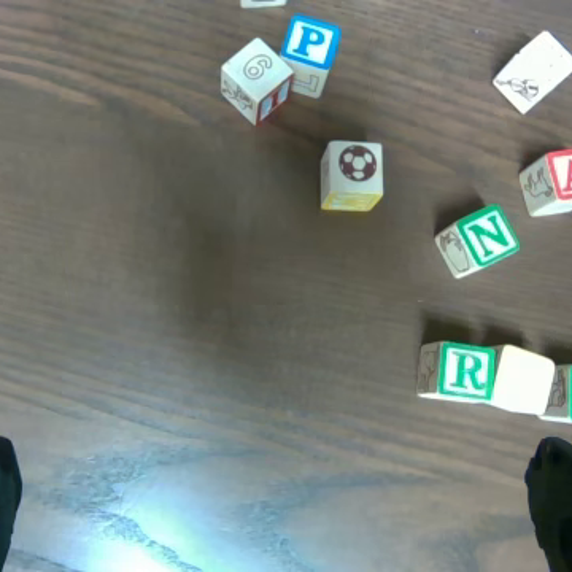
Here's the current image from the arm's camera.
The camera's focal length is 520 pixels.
> How much up or down, in tool terms, separates the jaws' aim from the blue-lettered cube seen at (309,50)?
A. 64 mm up B. 64 mm down
A.
> Measure how far the block seen at (539,69) is from the gripper's fingertips.
A. 1012 mm B. 563 mm C. 313 mm
C.
> What's the camera's distance to the blue-lettered cube seen at (309,50)?
A. 89 mm B. 162 mm C. 295 mm D. 535 mm
C.
> Is the blue-lettered cube seen at (309,50) found on the right side of the jaws from the camera's view?
A. Yes B. No
A.
